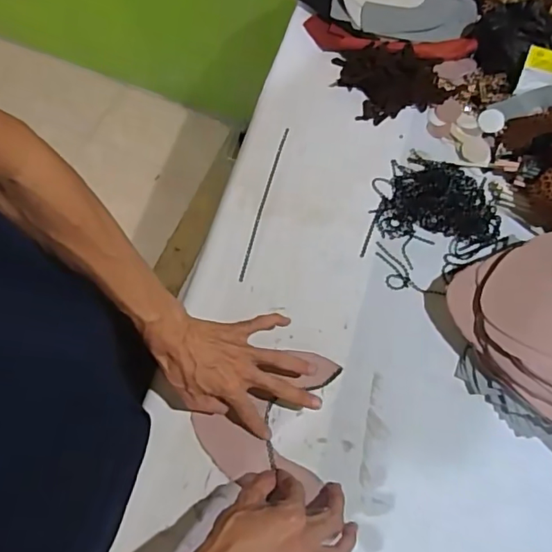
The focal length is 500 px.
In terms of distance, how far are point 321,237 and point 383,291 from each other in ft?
0.353

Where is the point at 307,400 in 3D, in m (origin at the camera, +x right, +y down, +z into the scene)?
(0.034, 0.130, 0.576)

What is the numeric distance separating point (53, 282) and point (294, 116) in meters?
0.467

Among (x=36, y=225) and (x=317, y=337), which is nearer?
(x=36, y=225)

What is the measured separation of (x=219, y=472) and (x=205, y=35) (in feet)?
3.871

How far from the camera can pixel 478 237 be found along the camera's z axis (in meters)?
0.682

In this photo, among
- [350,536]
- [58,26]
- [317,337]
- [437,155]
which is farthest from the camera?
[58,26]

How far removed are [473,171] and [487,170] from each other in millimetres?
21

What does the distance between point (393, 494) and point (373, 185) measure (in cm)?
38.3

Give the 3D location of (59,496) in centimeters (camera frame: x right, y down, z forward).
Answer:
(-15.4, 15.1, 37.7)

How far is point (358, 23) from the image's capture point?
2.507 feet

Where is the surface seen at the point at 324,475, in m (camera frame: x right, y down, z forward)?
(0.053, 0.215, 0.601)

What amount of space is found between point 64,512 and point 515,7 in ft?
2.742

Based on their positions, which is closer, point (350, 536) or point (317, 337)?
point (350, 536)

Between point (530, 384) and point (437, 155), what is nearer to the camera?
point (530, 384)

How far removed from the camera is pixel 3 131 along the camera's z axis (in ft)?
1.107

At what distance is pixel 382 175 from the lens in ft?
2.321

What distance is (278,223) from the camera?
0.682 metres

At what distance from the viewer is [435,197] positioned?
0.672 meters

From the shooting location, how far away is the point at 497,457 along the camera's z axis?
618mm

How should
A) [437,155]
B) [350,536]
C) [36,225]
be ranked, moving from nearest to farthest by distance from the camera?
[36,225]
[350,536]
[437,155]

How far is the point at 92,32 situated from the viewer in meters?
1.502

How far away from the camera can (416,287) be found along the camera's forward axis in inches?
26.29
